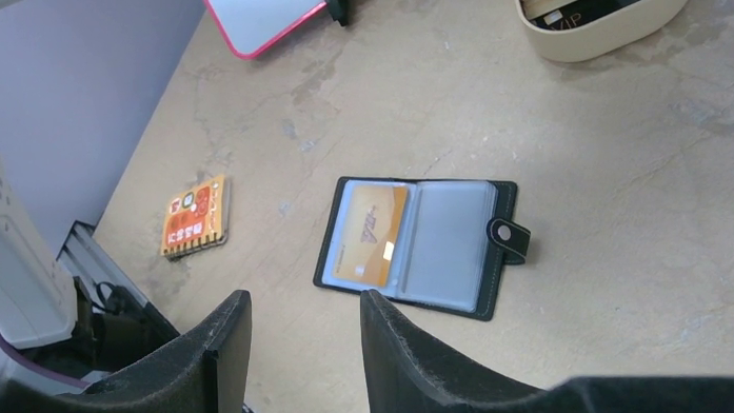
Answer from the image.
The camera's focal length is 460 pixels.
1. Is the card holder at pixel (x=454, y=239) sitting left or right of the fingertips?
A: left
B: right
B: right
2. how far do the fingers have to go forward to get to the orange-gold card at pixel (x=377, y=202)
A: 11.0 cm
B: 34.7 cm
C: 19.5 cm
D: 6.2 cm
C: 19.5 cm
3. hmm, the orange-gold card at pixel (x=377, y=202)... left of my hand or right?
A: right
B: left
A: right
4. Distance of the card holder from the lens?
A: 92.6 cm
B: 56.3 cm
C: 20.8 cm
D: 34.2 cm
D: 34.2 cm
